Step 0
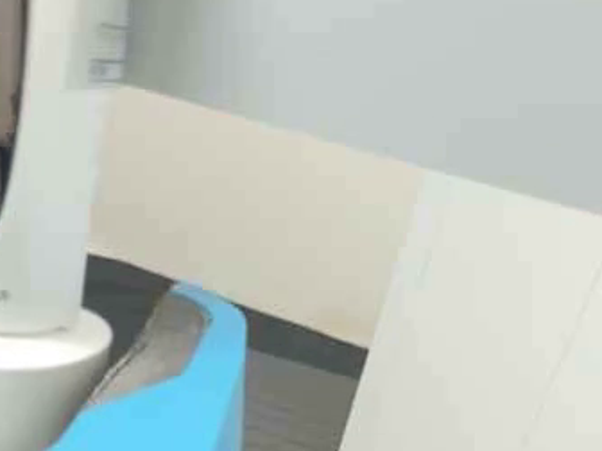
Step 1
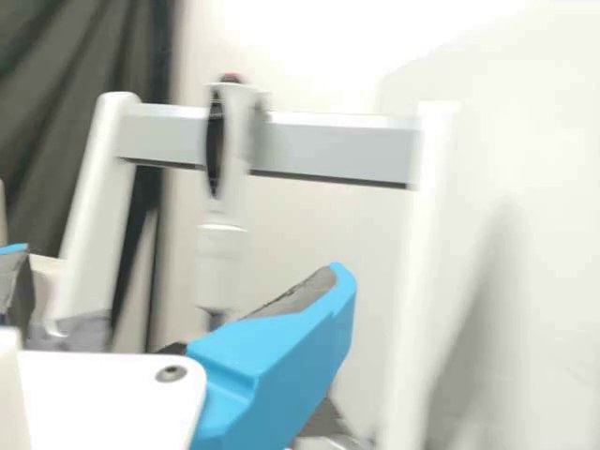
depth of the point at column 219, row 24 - 1.22 meters
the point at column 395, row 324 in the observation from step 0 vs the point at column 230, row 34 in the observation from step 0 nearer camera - The point at column 230, row 34 in the observation from step 0
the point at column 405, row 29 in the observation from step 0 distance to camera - 0.14 meters
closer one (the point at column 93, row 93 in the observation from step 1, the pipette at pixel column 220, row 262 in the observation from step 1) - The pipette at pixel column 220, row 262 in the observation from step 1
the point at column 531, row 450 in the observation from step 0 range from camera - 0.31 meters
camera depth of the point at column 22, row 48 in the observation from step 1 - 1.04 meters
